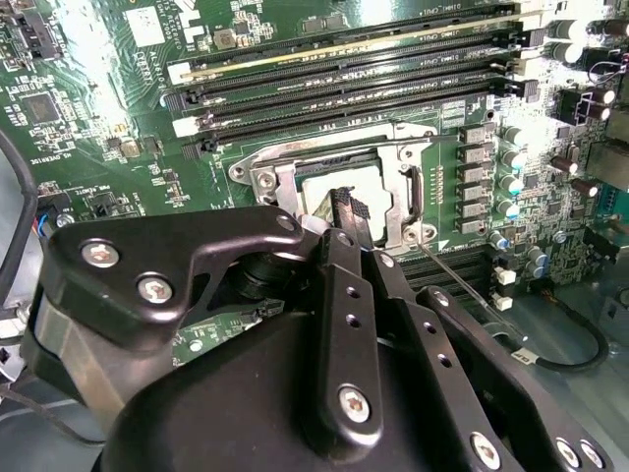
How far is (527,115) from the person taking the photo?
19.3cm

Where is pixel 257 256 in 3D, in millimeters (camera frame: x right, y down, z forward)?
(-16, 7, 111)

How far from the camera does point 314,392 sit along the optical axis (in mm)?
67

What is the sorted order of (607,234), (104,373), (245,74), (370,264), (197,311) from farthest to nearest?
(607,234)
(245,74)
(370,264)
(197,311)
(104,373)

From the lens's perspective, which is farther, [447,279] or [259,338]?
[447,279]

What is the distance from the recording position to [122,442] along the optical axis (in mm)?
55

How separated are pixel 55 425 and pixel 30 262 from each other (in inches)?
3.68

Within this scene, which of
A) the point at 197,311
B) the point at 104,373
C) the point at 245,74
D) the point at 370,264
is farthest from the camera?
the point at 245,74

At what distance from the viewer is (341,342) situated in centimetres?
7.9

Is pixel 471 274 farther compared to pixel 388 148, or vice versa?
pixel 471 274

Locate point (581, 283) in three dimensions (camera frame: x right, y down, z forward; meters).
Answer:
(0.177, 0.033, 0.253)

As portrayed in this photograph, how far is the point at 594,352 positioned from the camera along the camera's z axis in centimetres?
21.1

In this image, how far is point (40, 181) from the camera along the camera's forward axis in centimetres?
17.8

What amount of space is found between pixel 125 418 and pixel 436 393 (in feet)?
0.183

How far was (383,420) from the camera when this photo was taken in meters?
0.073

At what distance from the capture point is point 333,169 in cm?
18.8

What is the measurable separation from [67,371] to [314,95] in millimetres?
141

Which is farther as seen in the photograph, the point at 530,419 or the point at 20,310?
the point at 20,310

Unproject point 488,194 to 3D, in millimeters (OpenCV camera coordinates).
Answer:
(96, -21, 211)

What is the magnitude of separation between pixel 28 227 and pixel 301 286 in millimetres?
125

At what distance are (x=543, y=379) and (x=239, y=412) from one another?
0.202 meters

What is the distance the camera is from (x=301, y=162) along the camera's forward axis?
0.603 ft

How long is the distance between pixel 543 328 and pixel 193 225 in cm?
22.2
